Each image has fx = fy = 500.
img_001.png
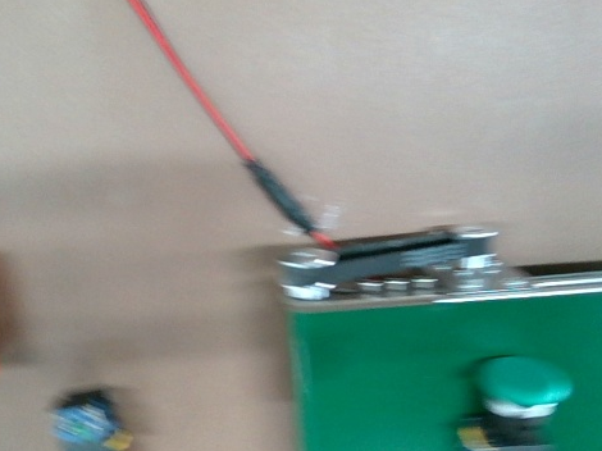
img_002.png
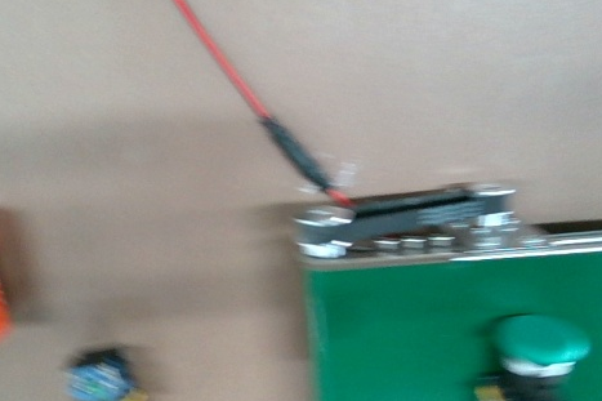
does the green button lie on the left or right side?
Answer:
right
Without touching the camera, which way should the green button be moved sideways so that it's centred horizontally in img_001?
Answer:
left
